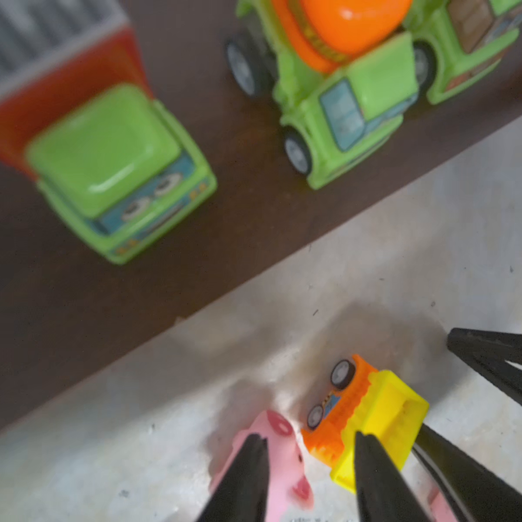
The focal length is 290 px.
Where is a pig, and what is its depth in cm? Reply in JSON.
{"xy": [290, 490], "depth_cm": 10.0}
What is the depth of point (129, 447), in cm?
10.9
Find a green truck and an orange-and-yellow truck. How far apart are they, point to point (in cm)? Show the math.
Green truck: pixel (342, 109), depth ≈ 6.1 cm
Orange-and-yellow truck: pixel (372, 403), depth ≈ 11.5 cm
Offset across the image ≈ 8.3 cm
Depth offset = 11.5 - 6.1 = 5.4 cm
Total distance = √(offset across the image² + depth offset²) = √(8.3² + 5.4²) = 9.9 cm
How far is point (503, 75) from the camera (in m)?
0.103
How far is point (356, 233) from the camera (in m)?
0.134
